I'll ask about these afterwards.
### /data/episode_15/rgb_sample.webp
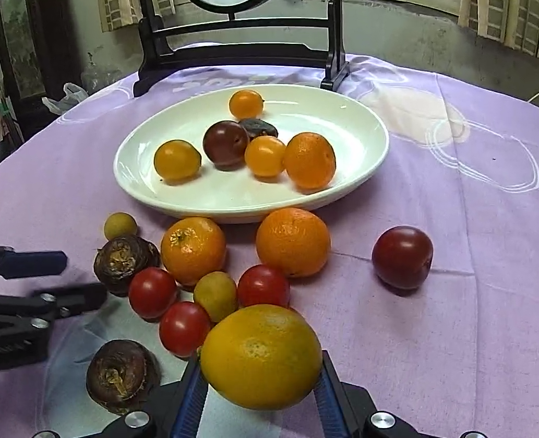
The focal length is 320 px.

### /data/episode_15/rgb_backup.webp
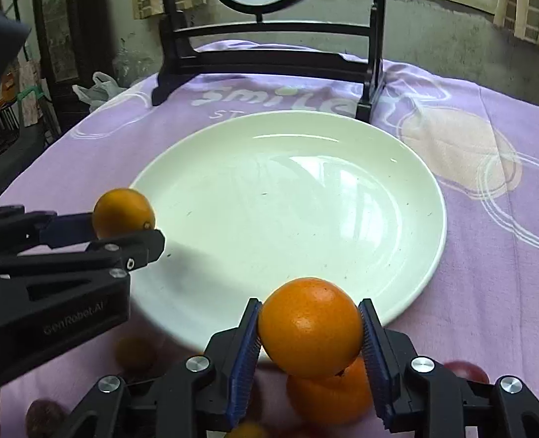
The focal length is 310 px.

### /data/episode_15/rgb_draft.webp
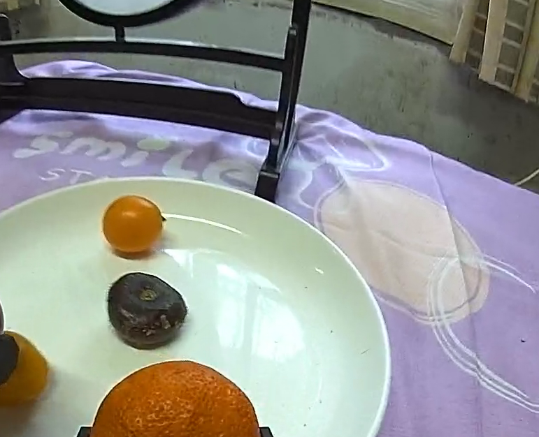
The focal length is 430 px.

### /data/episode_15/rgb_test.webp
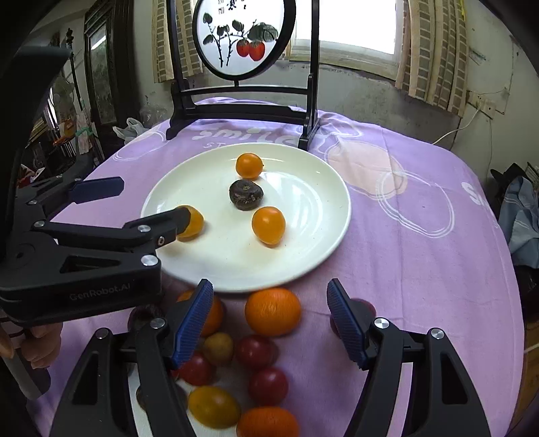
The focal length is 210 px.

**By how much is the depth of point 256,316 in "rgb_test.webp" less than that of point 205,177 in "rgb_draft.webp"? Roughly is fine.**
228 millimetres.

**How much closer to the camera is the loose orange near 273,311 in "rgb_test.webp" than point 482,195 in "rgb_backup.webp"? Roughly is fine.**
92 millimetres.

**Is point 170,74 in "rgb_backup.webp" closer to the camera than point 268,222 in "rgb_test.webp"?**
Nope.

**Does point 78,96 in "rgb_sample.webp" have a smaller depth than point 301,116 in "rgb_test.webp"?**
Nope.

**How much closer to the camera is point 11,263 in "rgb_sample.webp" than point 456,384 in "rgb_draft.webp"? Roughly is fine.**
71 millimetres.

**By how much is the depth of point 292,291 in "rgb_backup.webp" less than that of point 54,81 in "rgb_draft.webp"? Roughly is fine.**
323 millimetres.

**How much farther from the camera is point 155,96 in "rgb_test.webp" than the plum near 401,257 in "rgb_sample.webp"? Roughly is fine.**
932 millimetres.

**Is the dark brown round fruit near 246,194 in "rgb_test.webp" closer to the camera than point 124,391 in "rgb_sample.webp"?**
Nope.

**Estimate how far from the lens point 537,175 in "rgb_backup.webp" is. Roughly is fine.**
Roughly 238 millimetres.

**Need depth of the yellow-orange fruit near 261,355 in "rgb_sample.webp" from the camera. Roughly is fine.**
Roughly 92 millimetres.

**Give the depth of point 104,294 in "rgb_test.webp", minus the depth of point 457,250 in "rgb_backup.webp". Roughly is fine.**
-139 millimetres.

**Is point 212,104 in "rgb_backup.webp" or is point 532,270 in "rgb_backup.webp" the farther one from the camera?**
Point 212,104 in "rgb_backup.webp".

